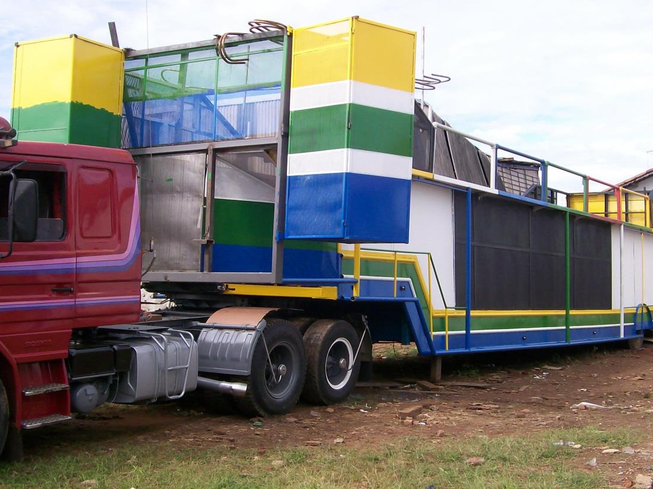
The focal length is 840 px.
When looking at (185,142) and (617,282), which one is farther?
(617,282)

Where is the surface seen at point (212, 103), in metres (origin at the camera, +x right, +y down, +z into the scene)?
(-1.26, -1.56, 9.29)

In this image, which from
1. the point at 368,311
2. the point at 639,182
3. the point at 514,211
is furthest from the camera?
the point at 639,182

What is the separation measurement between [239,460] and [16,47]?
543 cm

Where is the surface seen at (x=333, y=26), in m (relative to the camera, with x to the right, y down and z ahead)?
(0.07, -2.18, 8.37)

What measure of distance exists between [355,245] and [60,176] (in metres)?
3.83

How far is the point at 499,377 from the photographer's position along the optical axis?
504 inches

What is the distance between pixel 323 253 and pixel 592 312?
8200 millimetres

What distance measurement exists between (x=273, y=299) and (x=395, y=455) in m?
3.17

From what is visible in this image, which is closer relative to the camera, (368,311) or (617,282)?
(368,311)

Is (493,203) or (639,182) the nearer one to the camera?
(493,203)

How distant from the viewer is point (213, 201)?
9024mm

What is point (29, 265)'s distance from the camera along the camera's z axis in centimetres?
641

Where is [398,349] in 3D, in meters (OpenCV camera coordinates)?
(1.37, 1.99, 15.88)

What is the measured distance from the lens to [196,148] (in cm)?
917

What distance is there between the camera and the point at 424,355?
1129cm

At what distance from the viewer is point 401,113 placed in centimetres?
869

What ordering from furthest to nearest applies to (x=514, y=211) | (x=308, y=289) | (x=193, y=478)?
1. (x=514, y=211)
2. (x=308, y=289)
3. (x=193, y=478)

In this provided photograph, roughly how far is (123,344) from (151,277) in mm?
1925

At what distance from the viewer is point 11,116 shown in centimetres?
923

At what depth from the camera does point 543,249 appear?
46.3 ft

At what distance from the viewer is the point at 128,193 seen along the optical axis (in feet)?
23.9

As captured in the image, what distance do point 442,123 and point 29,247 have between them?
690cm
